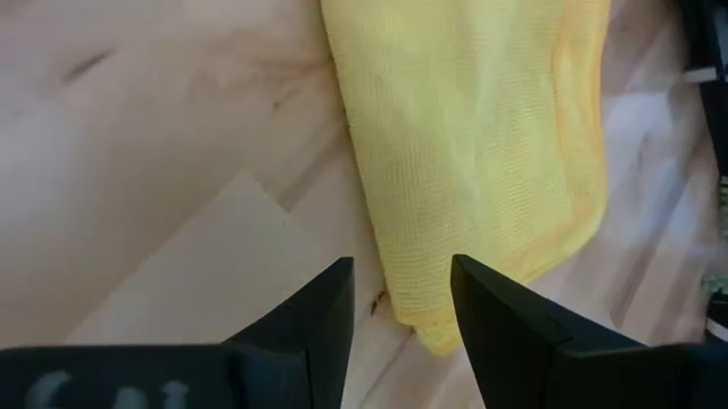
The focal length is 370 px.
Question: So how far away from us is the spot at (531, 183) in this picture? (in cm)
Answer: Approximately 17.5 cm

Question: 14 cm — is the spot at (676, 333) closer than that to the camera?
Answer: No

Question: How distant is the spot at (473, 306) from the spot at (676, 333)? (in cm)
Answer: Approximately 35.3 cm

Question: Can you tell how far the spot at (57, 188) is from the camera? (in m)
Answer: Approximately 0.090 m

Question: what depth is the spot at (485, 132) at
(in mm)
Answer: Approximately 157 mm

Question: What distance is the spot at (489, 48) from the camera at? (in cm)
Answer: Approximately 15.2 cm

